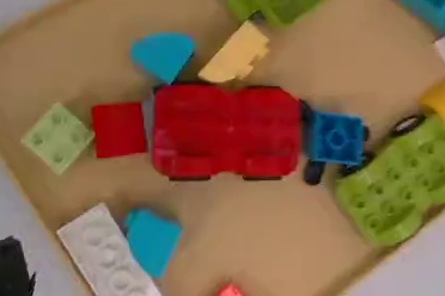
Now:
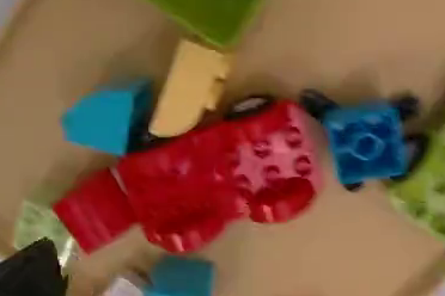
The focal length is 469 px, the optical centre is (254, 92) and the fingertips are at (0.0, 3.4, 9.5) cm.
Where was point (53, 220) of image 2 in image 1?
[76, 126]
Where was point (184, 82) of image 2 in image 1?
[235, 49]
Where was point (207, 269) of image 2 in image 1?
[176, 224]
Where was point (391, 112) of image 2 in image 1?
[359, 119]
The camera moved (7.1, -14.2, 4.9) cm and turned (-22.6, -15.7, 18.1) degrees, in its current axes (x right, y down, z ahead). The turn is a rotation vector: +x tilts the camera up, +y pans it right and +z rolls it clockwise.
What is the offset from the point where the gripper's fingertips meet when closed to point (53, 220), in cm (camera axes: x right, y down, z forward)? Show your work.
Match in image 1: (76, 126)
Lens distortion: small
Corrected for the turn = (76, 126) rotated by (22.6, 15.7, -18.1) degrees = (198, -25)
Shift in y = -25 − 220 = -245 px
Pixels from centre = -25 − 92 = -117 px
Depth = (focal length × move down − pixels from centre × move ahead) ÷ shift = (469 × (-14.2) − (-117) × 4.9) ÷ (-245) = (-6659.8 − (-573.3)) ÷ (-245) = -6086.5 ÷ (-245) = 24.8 cm
Right of the camera = (x − centre x) × depth ÷ focal length = (53 − 254) × 24.8 ÷ 469 = -10.6 cm
Down from the camera = (y − centre y) × depth ÷ focal length = (220 − 92) × 24.8 ÷ 469 = 6.8 cm
Offset = (right, down, depth) − fingertips = (-10.6, 6.8, 24.8) − (0.0, 3.4, 9.5) = (-10.6, 3.4, 15.3) cm
Would closing now pinch that exact spot? no
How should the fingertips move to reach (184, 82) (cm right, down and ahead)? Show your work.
Match in image 1: (235, 49)
Lens distortion: small
Corrected for the turn = (235, 49) rotated by (22.6, 15.7, -18.1) degrees = (324, -170)
Shift in y = -170 − 82 = -252 px
Pixels from centre = -170 − 92 = -262 px
Depth = (focal length × move down − pixels from centre × move ahead) ÷ shift = (469 × (-14.2) − (-262) × 4.9) ÷ (-252) = (-6659.8 − (-1283.8)) ÷ (-252) = -5376 ÷ (-252) = 21.3 cm
Right of the camera = (x − centre x) × depth ÷ focal length = (184 − 254) × 21.3 ÷ 469 = -3.2 cm
Down from the camera = (y − centre y) × depth ÷ focal length = (82 − 92) × 21.3 ÷ 469 = -0.5 cm
Offset = (right, down, depth) − fingertips = (-3.2, -0.5, 21.3) − (0.0, 3.4, 9.5) = (-3.2, -3.9, 11.8) cm
Would closing now pinch that exact spot? no
